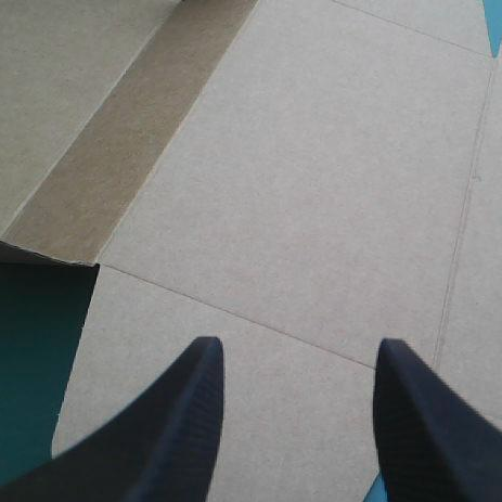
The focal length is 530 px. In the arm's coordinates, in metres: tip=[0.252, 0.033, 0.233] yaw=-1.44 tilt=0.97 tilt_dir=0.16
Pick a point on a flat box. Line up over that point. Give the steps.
Flat box: pixel (327, 163)
Spot straight below the gripper: (307, 495)
Error right in the image ≈ 0.015 m
Error up in the image ≈ 0.203 m
Image right, in the arm's axes = (cos(yaw), sin(yaw)) = (cos(-1.44), sin(-1.44)) = (0.130, -0.991)
Image up, in the arm's axes = (-sin(yaw), cos(yaw)) = (0.991, 0.130)
Move = error right × image right + error up × image up = 0.015 × (0.130, -0.991) + 0.203 × (0.991, 0.130) = (0.203, 0.012) m
Target = tip + move = (0.252, 0.033) + (0.203, 0.012) = (0.455, 0.045) m
Distance to move = √(0.203² + 0.012²) = 0.203 m
Lined up before moving (within 0.02 m)? 0.203 ≥ 0.02, so no
